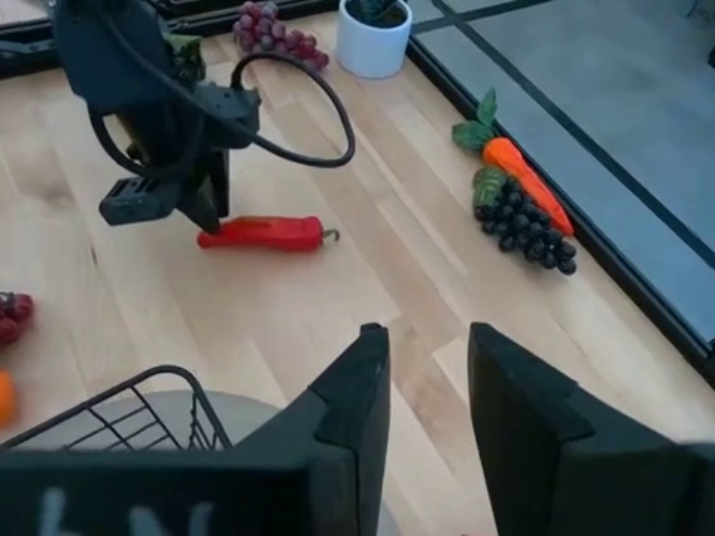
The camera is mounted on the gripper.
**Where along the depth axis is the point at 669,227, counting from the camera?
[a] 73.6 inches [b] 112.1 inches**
[a] 73.6 inches

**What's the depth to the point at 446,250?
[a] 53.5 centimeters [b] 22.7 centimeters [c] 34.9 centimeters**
[a] 53.5 centimeters

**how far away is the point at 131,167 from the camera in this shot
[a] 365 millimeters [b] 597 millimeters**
[a] 365 millimeters

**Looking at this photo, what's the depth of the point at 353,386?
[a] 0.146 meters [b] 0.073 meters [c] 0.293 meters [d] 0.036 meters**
[b] 0.073 meters

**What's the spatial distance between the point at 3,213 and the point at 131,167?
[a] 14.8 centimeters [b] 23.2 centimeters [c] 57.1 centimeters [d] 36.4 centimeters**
[b] 23.2 centimeters

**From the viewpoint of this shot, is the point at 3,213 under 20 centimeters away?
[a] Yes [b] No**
[b] No

